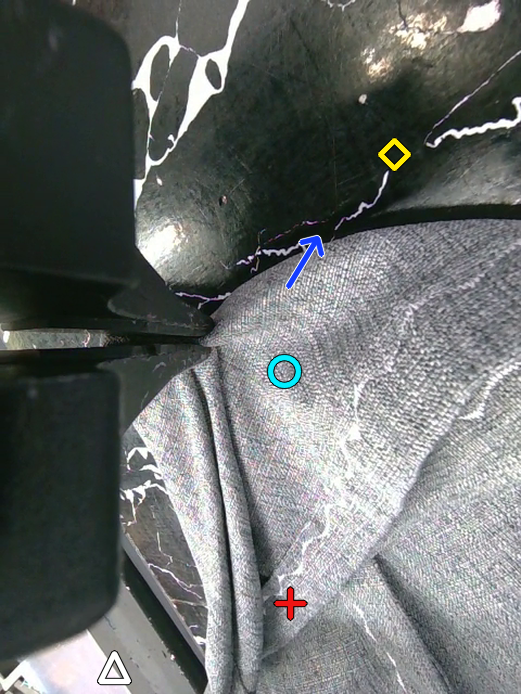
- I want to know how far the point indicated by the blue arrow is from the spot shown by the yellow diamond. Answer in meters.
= 0.03
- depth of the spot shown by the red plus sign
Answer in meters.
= 0.17
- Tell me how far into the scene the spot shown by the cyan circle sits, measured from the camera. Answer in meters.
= 0.14
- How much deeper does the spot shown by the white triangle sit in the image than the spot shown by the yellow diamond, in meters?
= 0.28
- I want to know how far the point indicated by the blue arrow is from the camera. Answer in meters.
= 0.12
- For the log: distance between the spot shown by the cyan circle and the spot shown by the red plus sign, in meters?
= 0.10
